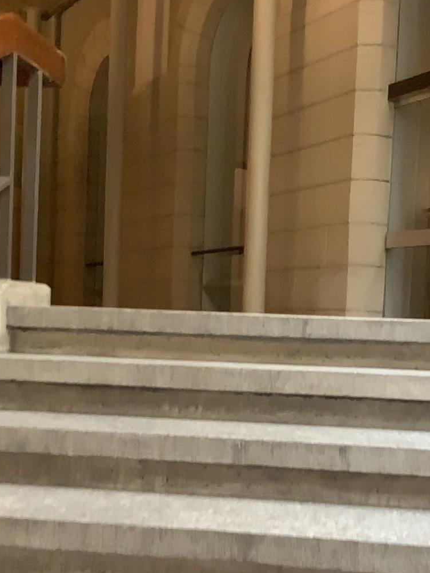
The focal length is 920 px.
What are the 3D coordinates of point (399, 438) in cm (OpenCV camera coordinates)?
(45, 37, 221)

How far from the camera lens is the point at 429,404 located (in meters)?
2.43

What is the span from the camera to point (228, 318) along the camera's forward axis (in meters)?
2.90

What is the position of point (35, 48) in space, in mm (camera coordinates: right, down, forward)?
(-607, -802, 3237)

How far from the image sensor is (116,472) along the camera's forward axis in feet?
7.38

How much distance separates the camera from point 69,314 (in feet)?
9.63

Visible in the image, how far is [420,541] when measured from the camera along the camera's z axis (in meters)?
1.82

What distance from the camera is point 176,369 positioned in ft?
8.42

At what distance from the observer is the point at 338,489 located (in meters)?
2.12

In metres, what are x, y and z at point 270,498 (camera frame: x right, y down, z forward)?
(0.13, 0.49, 2.09)

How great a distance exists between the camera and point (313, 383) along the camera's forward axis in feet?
8.24

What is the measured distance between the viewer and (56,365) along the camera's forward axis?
2645 mm
